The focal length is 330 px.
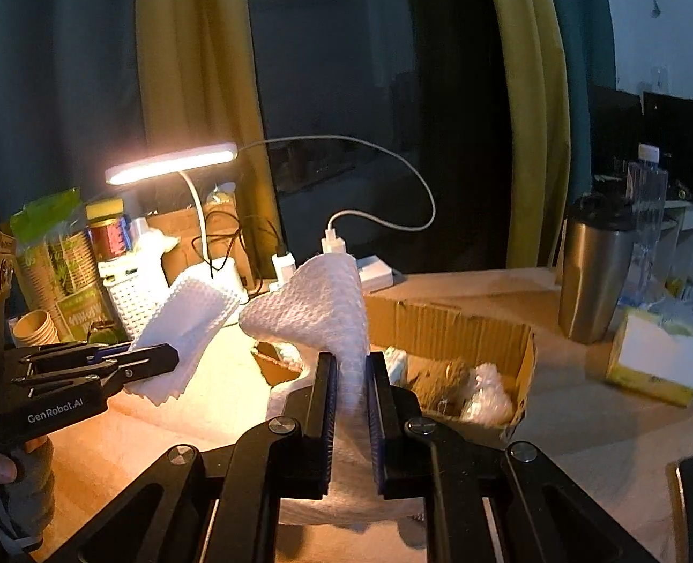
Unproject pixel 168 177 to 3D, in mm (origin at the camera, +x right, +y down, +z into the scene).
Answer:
(-353, -204, 562)

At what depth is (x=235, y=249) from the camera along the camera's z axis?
1.737 ft

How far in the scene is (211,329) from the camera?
8.39 inches

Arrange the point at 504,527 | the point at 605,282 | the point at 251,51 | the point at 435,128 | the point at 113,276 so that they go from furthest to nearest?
the point at 435,128
the point at 251,51
the point at 113,276
the point at 605,282
the point at 504,527

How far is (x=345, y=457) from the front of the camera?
114 mm

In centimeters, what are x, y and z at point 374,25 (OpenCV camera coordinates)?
(7.6, -69.4, 69.9)

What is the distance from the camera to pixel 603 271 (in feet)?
0.901

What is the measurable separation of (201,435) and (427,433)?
0.314 metres

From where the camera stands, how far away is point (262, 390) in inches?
14.10

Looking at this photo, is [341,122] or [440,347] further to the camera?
[341,122]

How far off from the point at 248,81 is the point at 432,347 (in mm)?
516

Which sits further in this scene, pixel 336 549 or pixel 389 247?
pixel 389 247

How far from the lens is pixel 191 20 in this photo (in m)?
0.448

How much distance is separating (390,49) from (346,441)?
0.944m

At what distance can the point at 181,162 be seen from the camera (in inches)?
12.15

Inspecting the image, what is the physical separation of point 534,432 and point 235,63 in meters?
0.675

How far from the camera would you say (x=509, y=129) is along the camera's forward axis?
2.771ft

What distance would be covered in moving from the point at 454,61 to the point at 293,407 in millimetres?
1025

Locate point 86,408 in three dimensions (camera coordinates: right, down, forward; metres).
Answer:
(-0.126, 0.062, 0.114)

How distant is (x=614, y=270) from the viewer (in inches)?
10.54

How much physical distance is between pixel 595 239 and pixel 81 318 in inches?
26.99

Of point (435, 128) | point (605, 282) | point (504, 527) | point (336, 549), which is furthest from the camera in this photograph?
point (435, 128)
